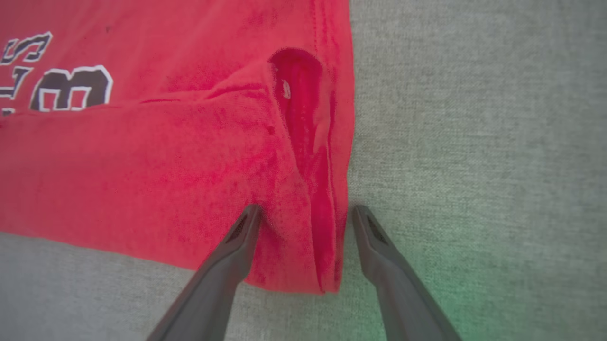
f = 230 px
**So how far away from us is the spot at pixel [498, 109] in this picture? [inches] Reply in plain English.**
Roughly 3.5 in from the viewpoint.

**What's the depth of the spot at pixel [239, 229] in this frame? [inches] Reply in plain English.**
About 3.5 in.

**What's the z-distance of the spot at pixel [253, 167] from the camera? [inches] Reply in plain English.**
Roughly 4.0 in.

